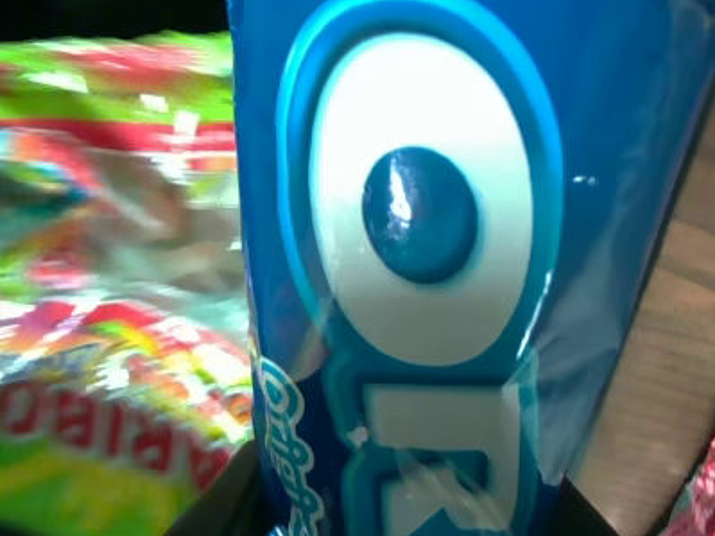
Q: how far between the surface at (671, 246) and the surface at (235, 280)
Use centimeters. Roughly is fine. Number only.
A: 13
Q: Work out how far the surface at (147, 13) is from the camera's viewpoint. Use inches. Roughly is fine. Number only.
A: 7
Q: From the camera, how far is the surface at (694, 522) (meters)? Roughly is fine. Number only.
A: 0.17
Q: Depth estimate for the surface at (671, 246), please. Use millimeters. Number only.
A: 174
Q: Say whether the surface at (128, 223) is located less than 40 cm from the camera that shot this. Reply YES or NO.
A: YES
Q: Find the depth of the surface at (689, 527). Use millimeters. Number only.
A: 175
